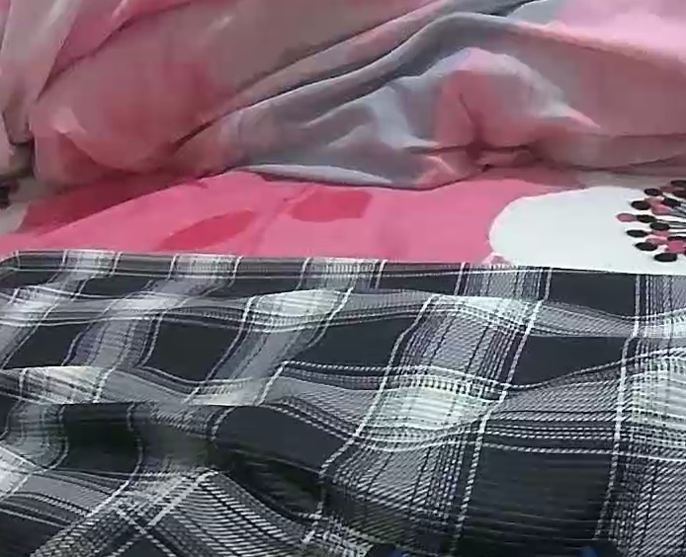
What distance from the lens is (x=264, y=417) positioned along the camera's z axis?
186 mm

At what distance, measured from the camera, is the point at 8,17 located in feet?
1.379

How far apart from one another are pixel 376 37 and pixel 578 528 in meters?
0.347

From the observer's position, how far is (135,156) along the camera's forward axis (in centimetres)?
48.9

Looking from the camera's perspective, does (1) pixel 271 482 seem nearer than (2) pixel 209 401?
Yes

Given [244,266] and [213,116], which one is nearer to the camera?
[244,266]

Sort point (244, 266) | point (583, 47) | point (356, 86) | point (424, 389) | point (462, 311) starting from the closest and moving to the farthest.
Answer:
point (424, 389), point (462, 311), point (244, 266), point (583, 47), point (356, 86)

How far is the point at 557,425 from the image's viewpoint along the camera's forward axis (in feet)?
0.533

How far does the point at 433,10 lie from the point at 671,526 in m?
0.348

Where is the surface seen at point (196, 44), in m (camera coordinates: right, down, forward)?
(-0.097, -0.149, 0.449)

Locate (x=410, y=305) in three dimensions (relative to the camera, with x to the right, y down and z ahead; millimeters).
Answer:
(21, 9, 234)

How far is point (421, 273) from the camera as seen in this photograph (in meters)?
0.272

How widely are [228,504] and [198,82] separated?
352mm

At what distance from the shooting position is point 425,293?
0.802ft

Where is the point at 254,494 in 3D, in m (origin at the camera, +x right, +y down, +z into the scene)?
(-0.022, 0.051, 0.172)

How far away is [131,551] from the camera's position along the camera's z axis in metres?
0.160

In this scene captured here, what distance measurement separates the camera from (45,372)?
24.3cm

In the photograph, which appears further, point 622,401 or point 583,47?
point 583,47

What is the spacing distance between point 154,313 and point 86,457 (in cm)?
7.5

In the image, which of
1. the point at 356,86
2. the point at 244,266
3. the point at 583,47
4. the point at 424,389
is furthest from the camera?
the point at 356,86

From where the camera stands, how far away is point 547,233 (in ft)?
1.126

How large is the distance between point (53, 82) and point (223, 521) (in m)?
0.384

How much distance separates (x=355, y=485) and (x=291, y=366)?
0.057m
